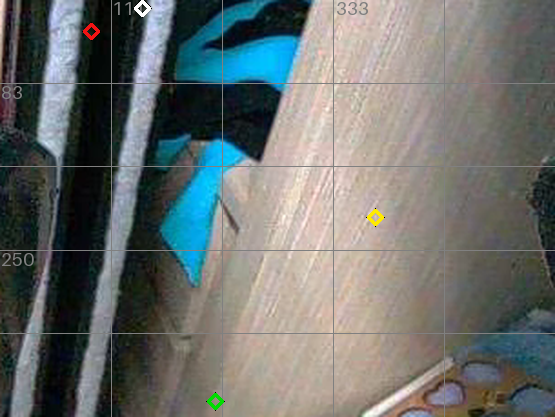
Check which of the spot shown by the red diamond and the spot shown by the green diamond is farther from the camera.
the spot shown by the green diamond
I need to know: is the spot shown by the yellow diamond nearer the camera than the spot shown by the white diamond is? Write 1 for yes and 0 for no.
0
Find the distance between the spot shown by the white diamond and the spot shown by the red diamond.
approximately 0.9 inches
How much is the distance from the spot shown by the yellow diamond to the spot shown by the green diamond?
approximately 7.0 inches
